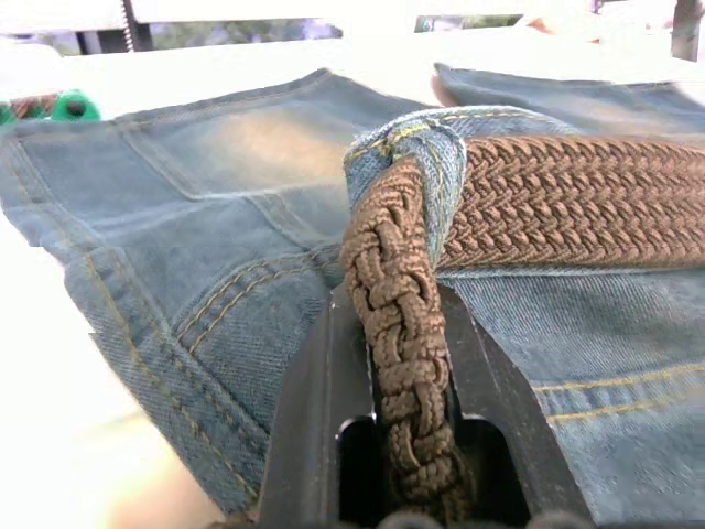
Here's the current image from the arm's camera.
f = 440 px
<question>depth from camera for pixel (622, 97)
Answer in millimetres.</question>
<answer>366mm</answer>
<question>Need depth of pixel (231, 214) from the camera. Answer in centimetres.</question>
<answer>16.5cm</answer>
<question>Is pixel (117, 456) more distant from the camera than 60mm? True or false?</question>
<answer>true</answer>
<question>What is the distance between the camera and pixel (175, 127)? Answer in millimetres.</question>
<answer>243mm</answer>
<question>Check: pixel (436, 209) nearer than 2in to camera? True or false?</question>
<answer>false</answer>
